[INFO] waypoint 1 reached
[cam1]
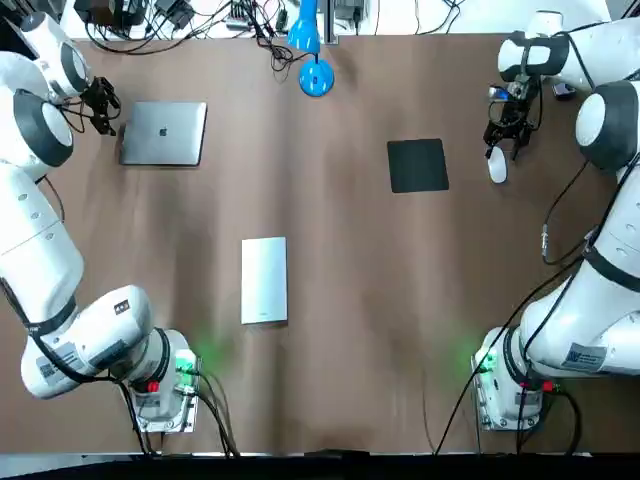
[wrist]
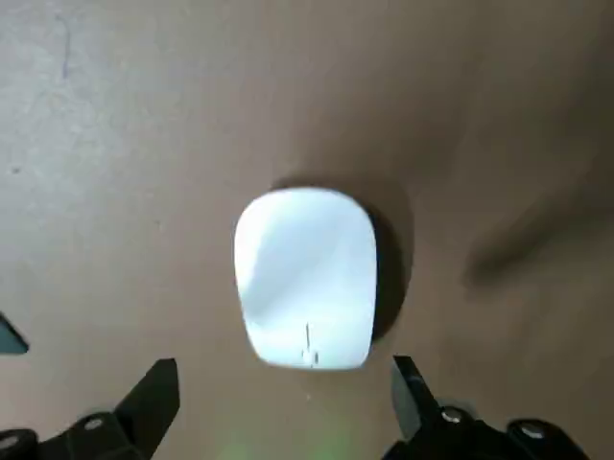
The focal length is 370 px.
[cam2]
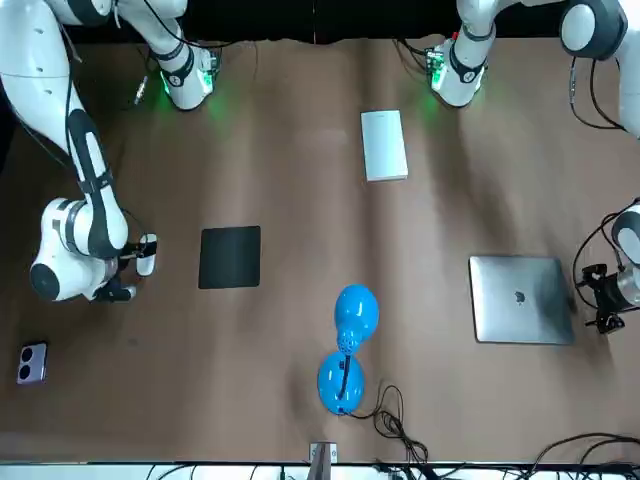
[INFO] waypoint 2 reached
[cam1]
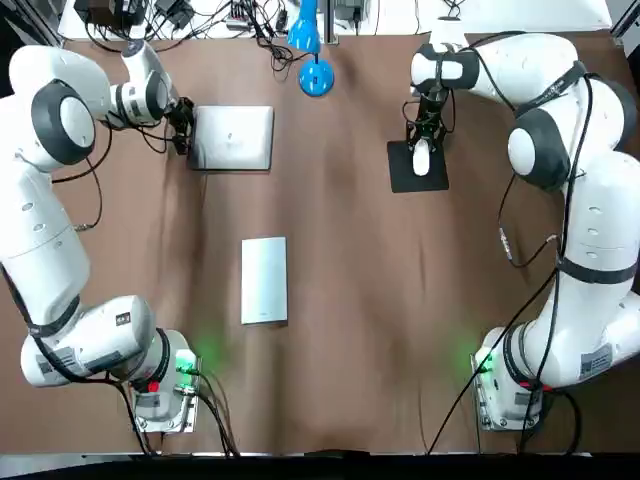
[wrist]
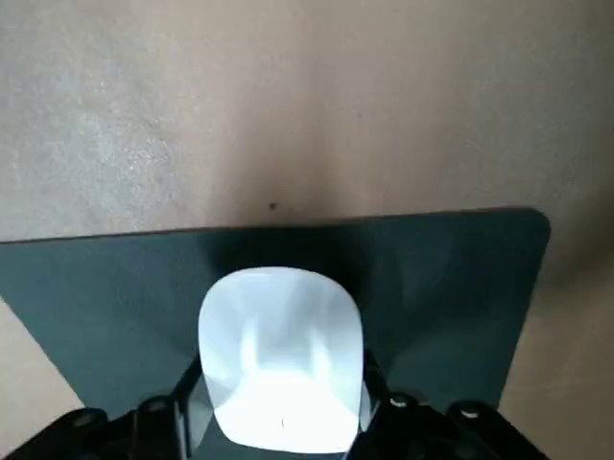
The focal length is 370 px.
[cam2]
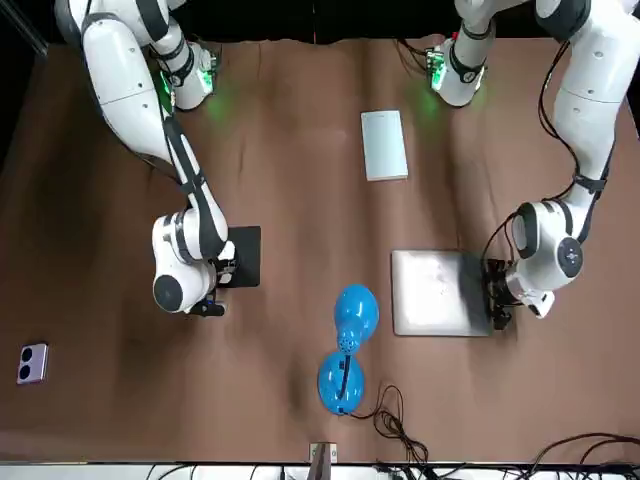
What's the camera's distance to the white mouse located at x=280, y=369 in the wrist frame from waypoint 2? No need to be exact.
The camera is 13 cm from the white mouse located at x=280, y=369 in the wrist frame from waypoint 2.

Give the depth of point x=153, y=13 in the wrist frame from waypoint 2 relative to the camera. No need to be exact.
Its depth is about 9 cm.

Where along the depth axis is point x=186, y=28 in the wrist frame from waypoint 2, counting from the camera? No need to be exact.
Looks like 9 cm.

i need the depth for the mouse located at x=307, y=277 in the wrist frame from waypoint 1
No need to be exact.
Approximately 15 cm.

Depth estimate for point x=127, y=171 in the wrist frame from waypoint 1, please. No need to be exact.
The camera is 15 cm from point x=127, y=171 in the wrist frame from waypoint 1.

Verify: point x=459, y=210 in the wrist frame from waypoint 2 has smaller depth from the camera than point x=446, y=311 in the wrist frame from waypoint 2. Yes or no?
yes

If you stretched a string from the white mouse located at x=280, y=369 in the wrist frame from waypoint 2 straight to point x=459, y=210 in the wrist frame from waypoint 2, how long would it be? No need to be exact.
They're about 8 cm apart.

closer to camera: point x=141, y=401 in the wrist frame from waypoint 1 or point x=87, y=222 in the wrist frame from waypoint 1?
It looks like point x=141, y=401 in the wrist frame from waypoint 1 is nearer.

